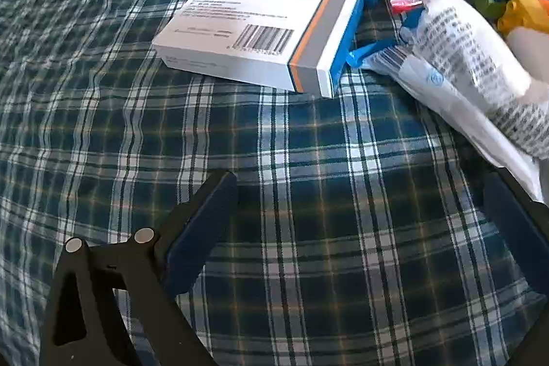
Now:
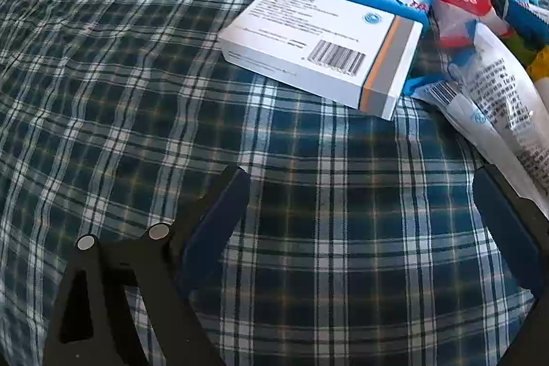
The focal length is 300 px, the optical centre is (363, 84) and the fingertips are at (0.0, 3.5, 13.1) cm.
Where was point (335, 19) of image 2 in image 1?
[264, 1]
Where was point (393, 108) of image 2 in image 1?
[335, 85]
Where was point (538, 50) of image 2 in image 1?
[507, 0]
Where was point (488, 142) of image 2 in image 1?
[453, 107]
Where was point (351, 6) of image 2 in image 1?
out of view
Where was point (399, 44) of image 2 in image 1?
[332, 12]
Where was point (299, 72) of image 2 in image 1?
[228, 62]
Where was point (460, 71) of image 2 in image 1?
[411, 32]
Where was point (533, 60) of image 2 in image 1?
[503, 13]
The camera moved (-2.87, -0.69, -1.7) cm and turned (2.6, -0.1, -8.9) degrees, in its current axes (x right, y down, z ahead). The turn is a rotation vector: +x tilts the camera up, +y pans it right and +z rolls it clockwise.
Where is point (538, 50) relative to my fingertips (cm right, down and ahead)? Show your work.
In image 1: (507, 0)
Lens distortion: too large to triangulate
Estimated depth ≈ 20.1 cm
Right of the camera ≈ 13.4 cm
Down from the camera ≈ -2.6 cm
Offset = (right, down, depth) − fingertips = (13.4, -2.6, 20.1) − (0.0, 3.5, 13.1) = (13.4, -6.1, 7.0) cm
Is that point where the fingertips would close? no
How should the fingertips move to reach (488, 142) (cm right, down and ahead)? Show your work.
In image 1: (453, 107)
Lens distortion: too large to triangulate
Estimated depth ≈ 13.8 cm
Right of the camera ≈ 6.2 cm
Down from the camera ≈ 2.9 cm
Offset = (right, down, depth) − fingertips = (6.2, 2.9, 13.8) − (0.0, 3.5, 13.1) = (6.2, -0.6, 0.7) cm
Is that point where the fingertips would close? no
